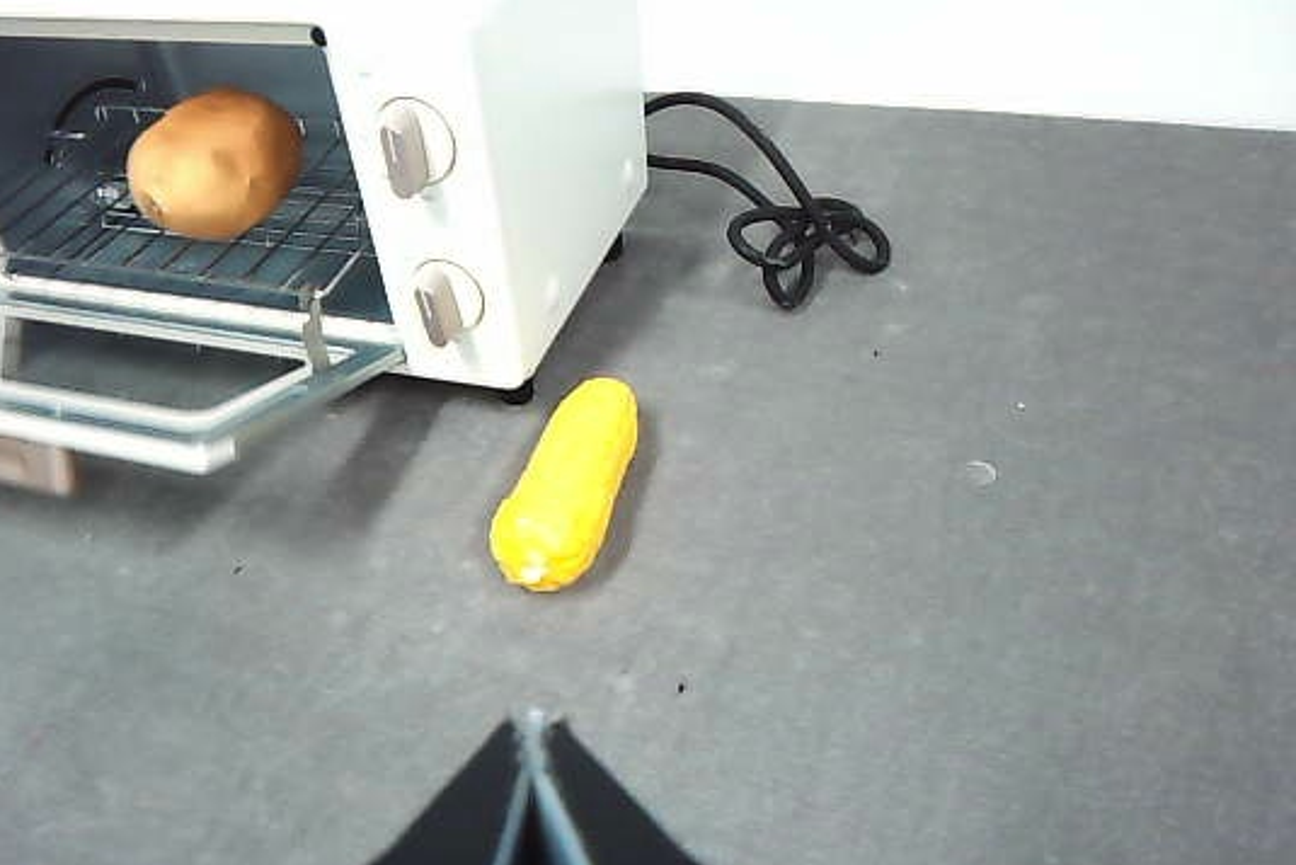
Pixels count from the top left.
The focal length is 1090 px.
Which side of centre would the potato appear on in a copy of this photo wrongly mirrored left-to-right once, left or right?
right

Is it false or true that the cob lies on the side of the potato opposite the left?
true

